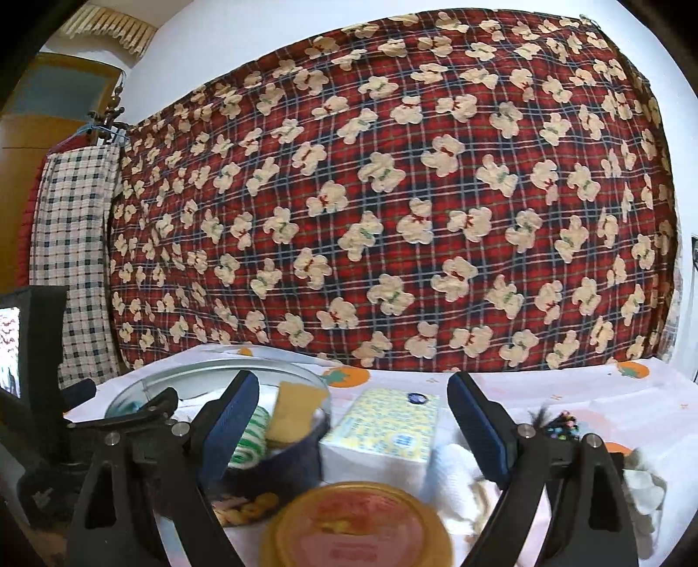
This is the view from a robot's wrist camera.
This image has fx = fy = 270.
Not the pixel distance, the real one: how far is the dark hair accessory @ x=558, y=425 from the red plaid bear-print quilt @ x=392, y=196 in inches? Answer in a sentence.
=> I get 15.7 inches.
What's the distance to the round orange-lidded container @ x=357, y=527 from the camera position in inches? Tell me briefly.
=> Approximately 4.5 inches.
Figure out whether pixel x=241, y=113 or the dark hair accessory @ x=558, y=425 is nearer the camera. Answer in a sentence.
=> The dark hair accessory @ x=558, y=425 sits closer.
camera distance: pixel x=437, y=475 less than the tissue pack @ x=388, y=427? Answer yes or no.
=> Yes.
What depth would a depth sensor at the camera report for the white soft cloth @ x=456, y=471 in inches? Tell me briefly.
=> About 6.9 inches from the camera.
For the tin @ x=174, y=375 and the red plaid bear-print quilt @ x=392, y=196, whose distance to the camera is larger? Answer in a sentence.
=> That would be the red plaid bear-print quilt.
